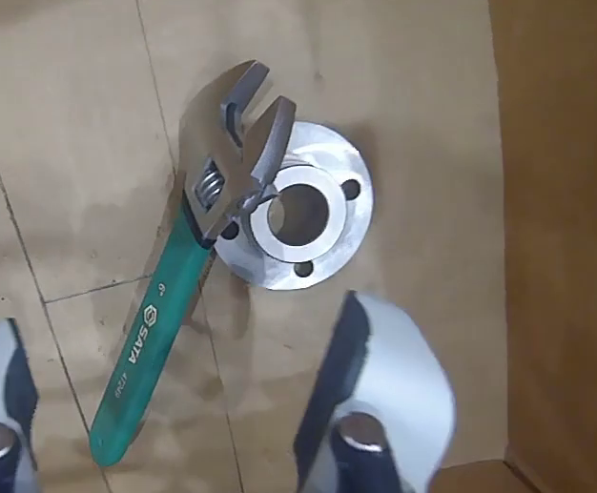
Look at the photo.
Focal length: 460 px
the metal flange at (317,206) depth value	15 cm
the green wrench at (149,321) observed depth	15 cm
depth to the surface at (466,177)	18 cm
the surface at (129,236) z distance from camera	16 cm
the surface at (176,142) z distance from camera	16 cm
